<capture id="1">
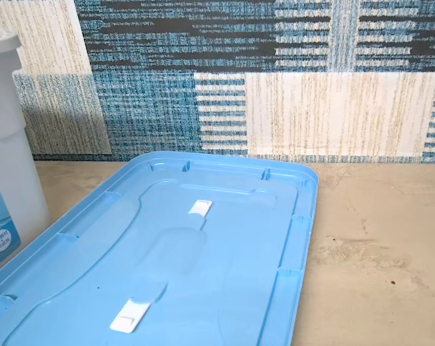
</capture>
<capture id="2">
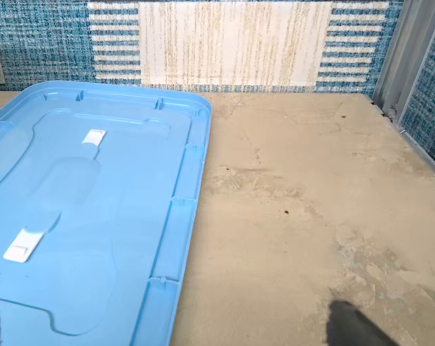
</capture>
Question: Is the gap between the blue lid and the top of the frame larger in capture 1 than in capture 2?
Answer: Yes.

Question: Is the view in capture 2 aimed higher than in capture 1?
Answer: No.

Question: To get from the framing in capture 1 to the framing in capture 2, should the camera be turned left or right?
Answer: Right.

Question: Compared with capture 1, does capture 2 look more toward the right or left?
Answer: Right.

